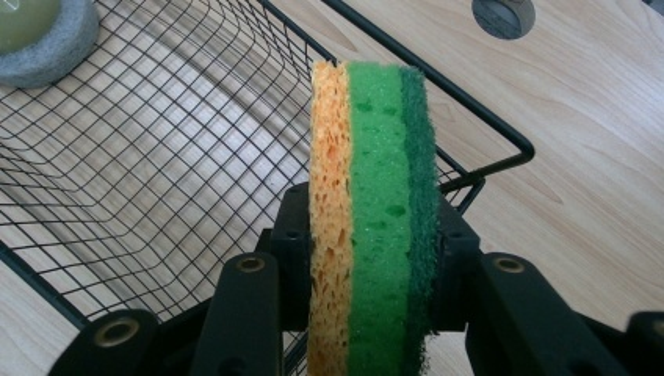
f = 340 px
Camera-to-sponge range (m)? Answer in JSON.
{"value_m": 0.073}
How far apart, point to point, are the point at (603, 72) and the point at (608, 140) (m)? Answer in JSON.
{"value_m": 0.053}
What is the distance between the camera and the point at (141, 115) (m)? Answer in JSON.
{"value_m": 0.216}
